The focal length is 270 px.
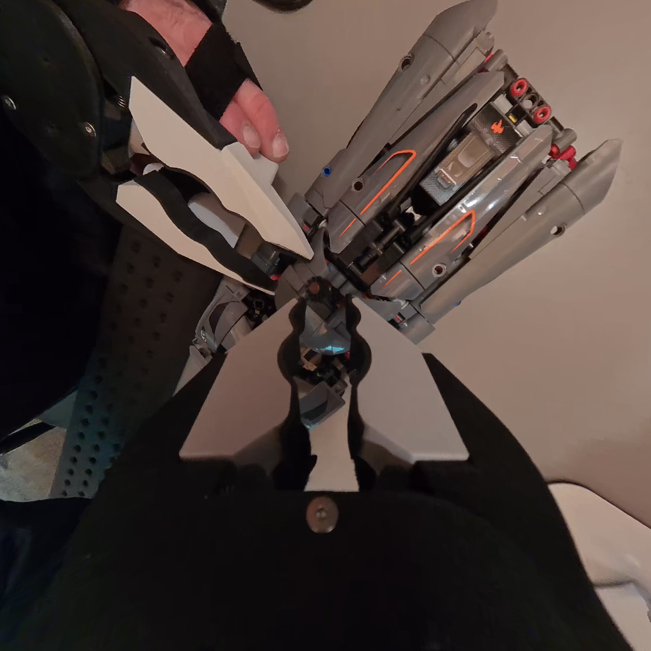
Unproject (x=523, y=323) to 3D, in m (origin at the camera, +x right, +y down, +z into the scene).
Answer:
(0.147, -0.001, 0.203)

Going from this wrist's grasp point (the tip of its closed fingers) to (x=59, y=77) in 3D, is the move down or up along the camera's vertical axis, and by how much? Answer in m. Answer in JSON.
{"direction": "up", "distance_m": 0.088}

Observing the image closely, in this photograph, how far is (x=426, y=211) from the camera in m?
0.141

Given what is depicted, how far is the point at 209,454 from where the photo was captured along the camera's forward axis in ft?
0.207

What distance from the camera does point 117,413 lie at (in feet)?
0.959

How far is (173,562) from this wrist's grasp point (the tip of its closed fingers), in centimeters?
12.4

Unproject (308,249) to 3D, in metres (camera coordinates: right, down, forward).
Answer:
(-0.009, -0.043, 0.153)

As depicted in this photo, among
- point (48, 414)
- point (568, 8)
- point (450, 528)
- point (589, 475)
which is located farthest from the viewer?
point (48, 414)

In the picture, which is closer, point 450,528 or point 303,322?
point 450,528

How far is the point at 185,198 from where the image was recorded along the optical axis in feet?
0.541

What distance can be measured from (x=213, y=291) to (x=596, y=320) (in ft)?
0.980

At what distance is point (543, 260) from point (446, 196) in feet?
0.367

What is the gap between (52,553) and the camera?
0.229m

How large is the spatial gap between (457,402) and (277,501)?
0.054 meters

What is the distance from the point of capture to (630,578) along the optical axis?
0.739 ft

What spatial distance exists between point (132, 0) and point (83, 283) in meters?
0.217

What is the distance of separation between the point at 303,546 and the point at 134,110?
0.167 meters

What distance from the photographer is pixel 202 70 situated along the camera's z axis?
12.3 cm

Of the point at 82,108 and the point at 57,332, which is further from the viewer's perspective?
the point at 57,332

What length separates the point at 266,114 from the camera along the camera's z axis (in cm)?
14.5

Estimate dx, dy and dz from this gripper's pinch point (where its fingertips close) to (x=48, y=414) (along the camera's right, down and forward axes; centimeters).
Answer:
(-46.5, 16.5, 30.6)

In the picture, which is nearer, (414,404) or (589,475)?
(414,404)

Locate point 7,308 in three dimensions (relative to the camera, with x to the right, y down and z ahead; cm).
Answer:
(-23.0, -1.3, 19.8)

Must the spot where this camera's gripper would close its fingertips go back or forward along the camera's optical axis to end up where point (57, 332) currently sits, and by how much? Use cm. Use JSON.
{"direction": "forward", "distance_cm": 8.9}

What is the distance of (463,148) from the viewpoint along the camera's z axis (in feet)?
0.417

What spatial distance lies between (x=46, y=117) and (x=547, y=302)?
309mm

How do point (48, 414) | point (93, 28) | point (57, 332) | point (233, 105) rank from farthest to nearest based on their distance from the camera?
point (48, 414) → point (57, 332) → point (233, 105) → point (93, 28)
